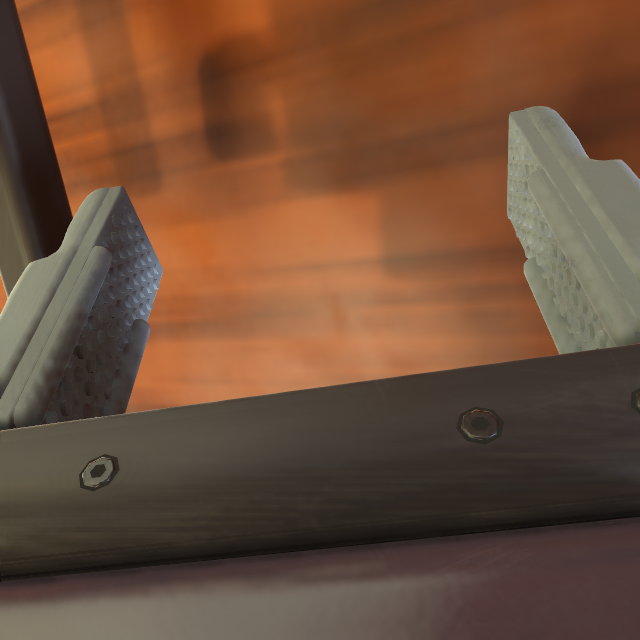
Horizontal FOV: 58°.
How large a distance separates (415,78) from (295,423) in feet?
0.43

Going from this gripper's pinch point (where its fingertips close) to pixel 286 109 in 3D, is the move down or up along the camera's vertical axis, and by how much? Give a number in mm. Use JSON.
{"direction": "up", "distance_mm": 37}

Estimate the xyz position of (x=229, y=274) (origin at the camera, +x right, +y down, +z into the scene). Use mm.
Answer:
(-34, -17, 220)

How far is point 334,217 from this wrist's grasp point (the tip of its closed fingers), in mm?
42

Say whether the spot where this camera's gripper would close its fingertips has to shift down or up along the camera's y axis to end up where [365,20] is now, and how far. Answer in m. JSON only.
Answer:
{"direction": "up", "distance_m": 0.056}

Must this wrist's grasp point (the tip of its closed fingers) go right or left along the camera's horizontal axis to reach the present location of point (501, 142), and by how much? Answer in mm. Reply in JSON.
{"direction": "right", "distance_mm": 51}

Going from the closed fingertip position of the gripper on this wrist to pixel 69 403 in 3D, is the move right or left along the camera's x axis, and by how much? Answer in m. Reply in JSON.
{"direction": "left", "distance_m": 0.046}

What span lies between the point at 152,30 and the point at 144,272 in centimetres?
10.6

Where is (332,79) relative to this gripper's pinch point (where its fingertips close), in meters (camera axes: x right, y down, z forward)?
(0.004, -0.043, 0.029)

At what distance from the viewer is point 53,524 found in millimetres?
63

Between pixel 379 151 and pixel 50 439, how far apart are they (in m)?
0.14

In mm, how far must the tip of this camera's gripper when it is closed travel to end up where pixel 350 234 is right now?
42

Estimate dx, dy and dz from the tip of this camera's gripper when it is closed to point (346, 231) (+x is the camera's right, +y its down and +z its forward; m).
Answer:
(0.009, 0.002, 0.041)

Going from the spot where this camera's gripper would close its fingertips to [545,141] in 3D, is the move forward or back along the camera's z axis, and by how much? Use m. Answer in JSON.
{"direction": "back", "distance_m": 0.029}

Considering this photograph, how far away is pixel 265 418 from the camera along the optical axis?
2.68 inches

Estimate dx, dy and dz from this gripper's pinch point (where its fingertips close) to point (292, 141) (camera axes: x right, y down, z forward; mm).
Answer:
(-9, -27, 41)

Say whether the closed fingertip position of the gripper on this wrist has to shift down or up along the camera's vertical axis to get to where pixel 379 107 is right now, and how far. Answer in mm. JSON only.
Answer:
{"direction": "up", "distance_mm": 32}

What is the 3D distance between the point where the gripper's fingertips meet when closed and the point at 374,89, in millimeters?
47

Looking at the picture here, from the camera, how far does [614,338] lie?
3.29 inches

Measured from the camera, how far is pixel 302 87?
184 mm
